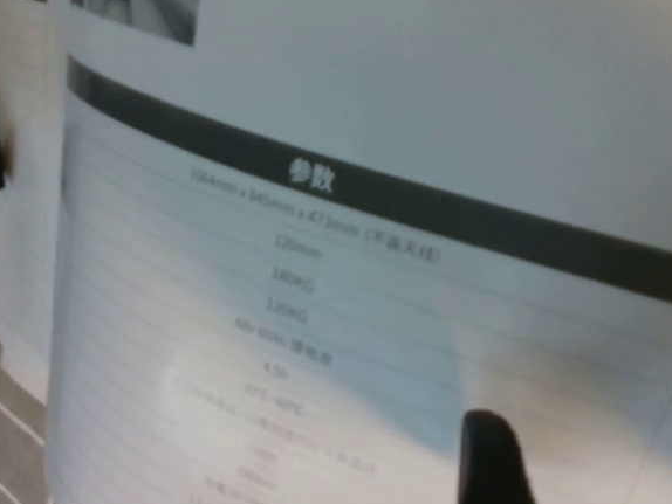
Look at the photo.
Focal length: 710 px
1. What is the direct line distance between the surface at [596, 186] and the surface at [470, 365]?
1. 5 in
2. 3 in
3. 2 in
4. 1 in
3. 2 in
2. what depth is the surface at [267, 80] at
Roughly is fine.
6 in
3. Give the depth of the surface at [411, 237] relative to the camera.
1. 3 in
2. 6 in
2. 6 in
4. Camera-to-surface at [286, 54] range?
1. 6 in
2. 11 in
1. 6 in
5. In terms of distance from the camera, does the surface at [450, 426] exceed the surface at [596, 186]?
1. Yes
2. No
1. Yes
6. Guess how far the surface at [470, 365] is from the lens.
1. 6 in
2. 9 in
1. 6 in
